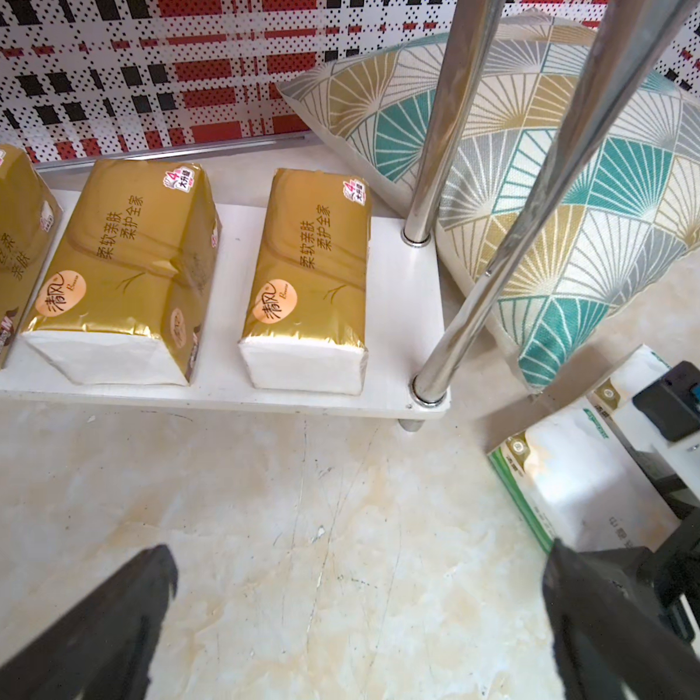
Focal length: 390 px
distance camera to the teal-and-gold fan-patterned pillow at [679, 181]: 0.345m.
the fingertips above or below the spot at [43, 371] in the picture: Below.
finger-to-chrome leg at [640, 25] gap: 0.150m.
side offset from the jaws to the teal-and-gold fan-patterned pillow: Right 0.289m.
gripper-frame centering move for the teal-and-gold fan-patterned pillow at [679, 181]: Right 0.289m; up 0.053m.
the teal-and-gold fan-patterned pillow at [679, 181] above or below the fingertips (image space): Above.
